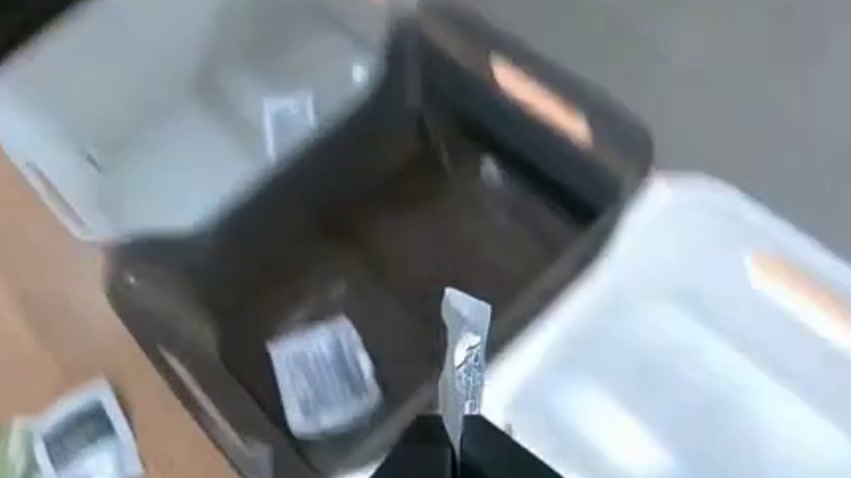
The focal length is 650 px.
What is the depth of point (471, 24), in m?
0.28
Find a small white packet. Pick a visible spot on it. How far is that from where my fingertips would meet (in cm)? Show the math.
Where the fingertips would meet: at (460, 438), depth ~ 10.9 cm
Small white packet: at (86, 441), depth ~ 31.7 cm
Ahead = object depth - fingertip depth = 31.7 - 10.9 = 20.8 cm
Right of the fingertips ~ -16.5 cm
Down from the fingertips ~ 3.7 cm
Distance = sqrt(ahead**2 + right**2 + down**2) = sqrt(20.8**2 + (-16.5)**2 + 3.7**2) = 26.8 cm
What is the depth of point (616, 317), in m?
0.28
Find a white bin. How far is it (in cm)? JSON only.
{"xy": [152, 102], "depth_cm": 38.2}
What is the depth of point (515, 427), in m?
0.28
